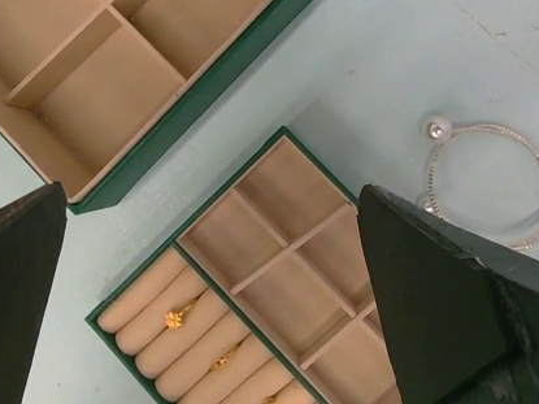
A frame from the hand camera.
- Test item: indicate whether the tray seen at (188, 227) is located left or right of the gripper. Use a full sentence.
- To grasp the tray seen at (188, 227), the jaws have to slide left.
- whats the distance gripper tips -> the pearl seen at (496, 187)
Use a full sentence.
- The pearl seen at (496, 187) sits 20.1 cm from the gripper's fingertips.
- How far ahead along the tool axis is the tray seen at (188, 227) from the TCP? Use a full sentence.
- In the pointing direction, the distance still to close between the jaws and the tray seen at (188, 227) is 5.8 cm.
